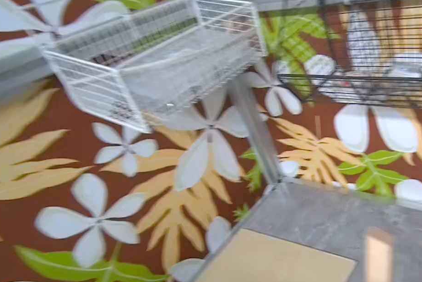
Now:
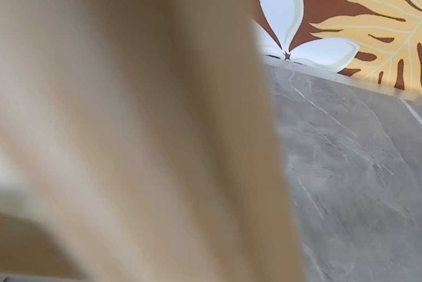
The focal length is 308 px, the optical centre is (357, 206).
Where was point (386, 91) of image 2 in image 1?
out of view
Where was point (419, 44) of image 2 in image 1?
out of view
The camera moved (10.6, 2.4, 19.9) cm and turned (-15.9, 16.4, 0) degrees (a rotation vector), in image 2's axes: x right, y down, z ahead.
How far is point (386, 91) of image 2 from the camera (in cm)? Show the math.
In image 1: out of view, so can't triangulate
Depth by eye ≈ 42.8 cm
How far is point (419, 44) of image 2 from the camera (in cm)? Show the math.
In image 1: out of view, so can't triangulate
Depth by eye ≈ 40.0 cm
